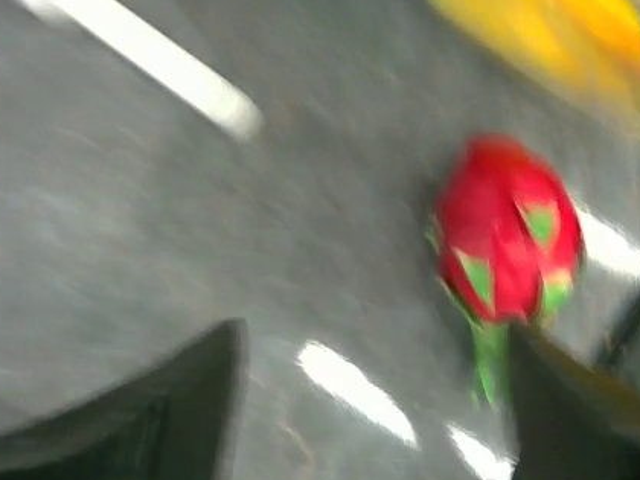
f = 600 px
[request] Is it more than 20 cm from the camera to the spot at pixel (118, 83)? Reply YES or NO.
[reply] YES
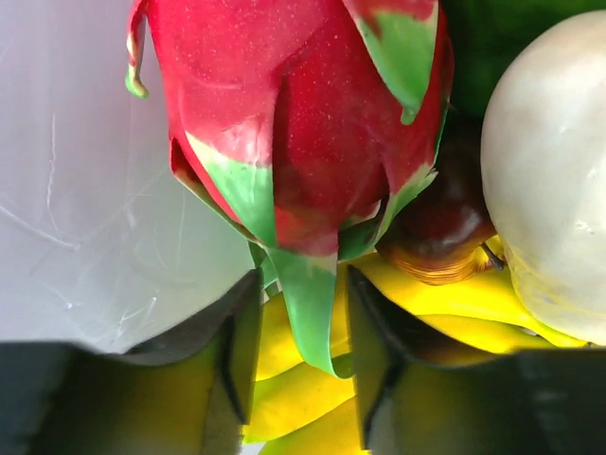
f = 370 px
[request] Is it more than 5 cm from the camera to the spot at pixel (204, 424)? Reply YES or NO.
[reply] YES
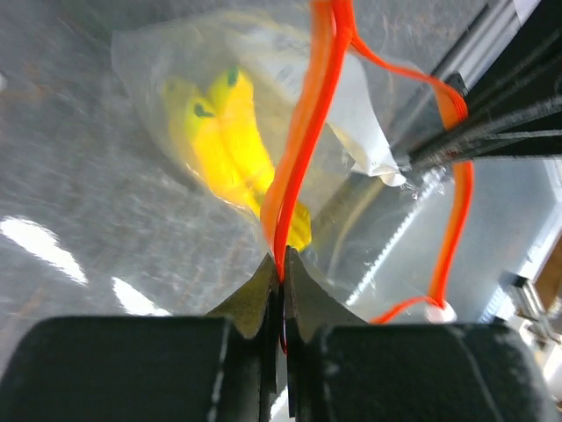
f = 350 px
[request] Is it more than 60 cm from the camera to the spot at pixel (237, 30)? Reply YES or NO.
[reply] NO
